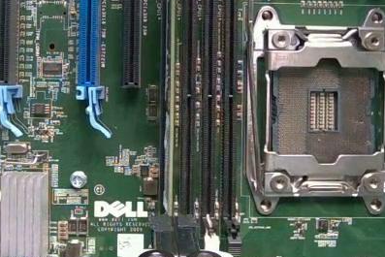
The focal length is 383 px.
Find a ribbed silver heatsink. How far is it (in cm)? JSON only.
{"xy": [0, 213], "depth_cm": 18.1}
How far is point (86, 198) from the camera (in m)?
0.190
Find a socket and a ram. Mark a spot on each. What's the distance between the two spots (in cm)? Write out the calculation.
Socket: pixel (325, 107), depth ≈ 19.1 cm
Ram: pixel (168, 87), depth ≈ 17.8 cm
Gap in the image plane ≈ 8.0 cm
Depth gap = 19.1 - 17.8 = 1.3 cm
Total distance = sqrt(gap in the image plane^2 + depth gap^2) = sqrt(8.0^2 + 1.3^2) = 8.1 cm
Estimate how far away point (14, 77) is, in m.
0.185
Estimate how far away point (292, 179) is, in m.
0.187
